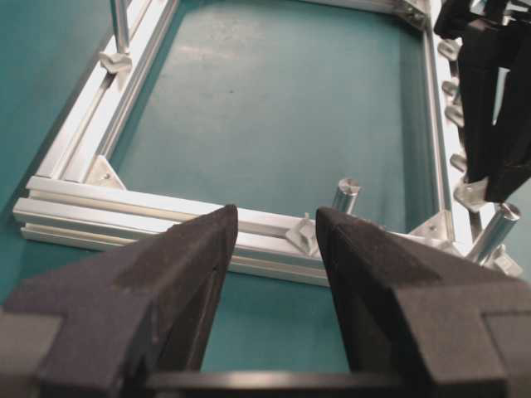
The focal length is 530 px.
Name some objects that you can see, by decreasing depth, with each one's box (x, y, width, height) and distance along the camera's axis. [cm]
1. metal rod: [110, 0, 19, 54]; 40.6 cm
2. metal rod: [332, 178, 29, 37]; 28.7 cm
3. metal rod: [466, 203, 54, 62]; 28.1 cm

